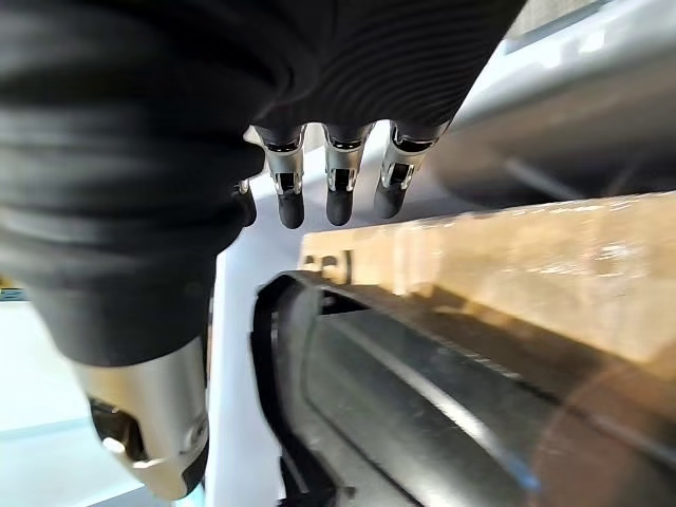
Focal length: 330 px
I'm wondering how far the point at 164,469 is from the point at 609,474. Measure in centimeters. Reply in plain English.
Best guess: 12.0 cm.

I'm wondering how far the point at 597,127 is from the point at 444,452. Measure in centimeters. Reply in plain English.
Best guess: 15.0 cm.

I'm wondering how far the point at 628,78 is from the point at 575,423. Measure in centimeters. Reply in plain English.
Best guess: 11.9 cm.

What depth does the camera see the point at 609,474 at (centimeters)? Reply in plain English.
It's roughly 9.3 cm from the lens.

Give the depth of the point at 628,78 relative to the camera. Measure in centimeters. Reply in plain English.
11.6 cm from the camera.

How far back from the lens is the point at 164,469 (centimeters)? Reply in plain English.
Somewhere near 7.7 cm.

Which is closer to the camera if you compare the point at 597,127 and the point at 203,267? Reply in plain English.
Going with the point at 203,267.

Judge whether the point at 575,423 lies more than 7 cm away from the camera. Return a boolean.
True

